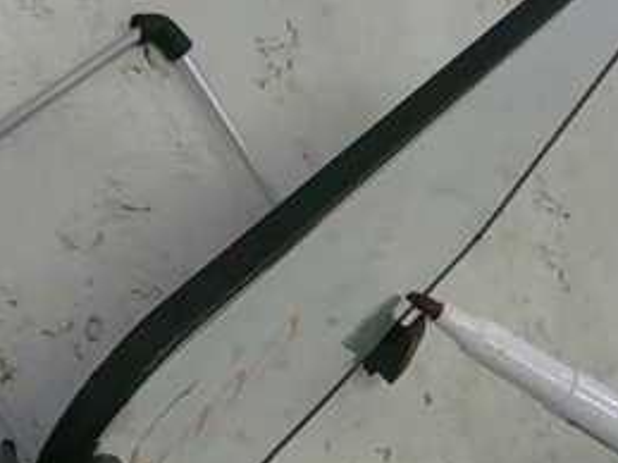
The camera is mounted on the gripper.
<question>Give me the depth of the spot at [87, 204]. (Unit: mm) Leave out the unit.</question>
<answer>363</answer>
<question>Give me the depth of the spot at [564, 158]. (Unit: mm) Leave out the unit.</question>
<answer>573</answer>
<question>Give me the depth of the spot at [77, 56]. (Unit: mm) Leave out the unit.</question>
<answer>376</answer>
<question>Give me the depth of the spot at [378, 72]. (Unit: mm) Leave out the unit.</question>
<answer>489</answer>
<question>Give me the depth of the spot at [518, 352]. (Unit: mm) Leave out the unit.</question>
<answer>207</answer>
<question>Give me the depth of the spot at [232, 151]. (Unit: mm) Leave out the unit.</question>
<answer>417</answer>
